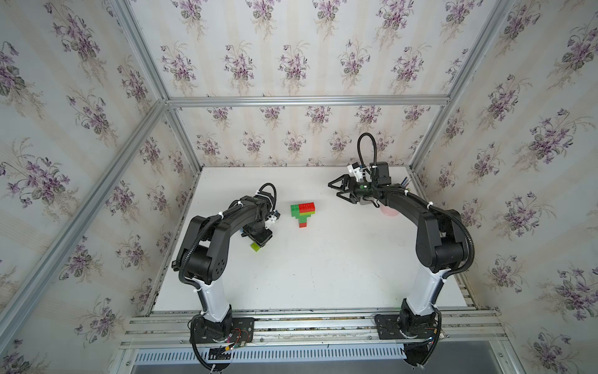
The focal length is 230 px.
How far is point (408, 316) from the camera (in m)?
0.66
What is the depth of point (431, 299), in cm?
59.8
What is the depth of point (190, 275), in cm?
50.5
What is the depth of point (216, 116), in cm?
103.2
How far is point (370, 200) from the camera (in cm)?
81.4
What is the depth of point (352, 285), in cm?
84.2
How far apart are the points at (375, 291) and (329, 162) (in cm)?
67.0
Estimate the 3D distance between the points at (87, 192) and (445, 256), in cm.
92.4
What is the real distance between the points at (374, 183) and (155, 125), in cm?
82.9
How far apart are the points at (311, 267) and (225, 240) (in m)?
0.47
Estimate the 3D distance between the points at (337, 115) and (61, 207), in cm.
98.4
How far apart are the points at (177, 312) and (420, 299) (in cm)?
79.3
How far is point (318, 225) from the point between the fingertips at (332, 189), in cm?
17.8
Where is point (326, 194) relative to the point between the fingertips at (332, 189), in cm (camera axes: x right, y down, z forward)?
-0.3, 2.4, 18.7
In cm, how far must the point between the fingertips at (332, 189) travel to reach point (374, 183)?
19.3
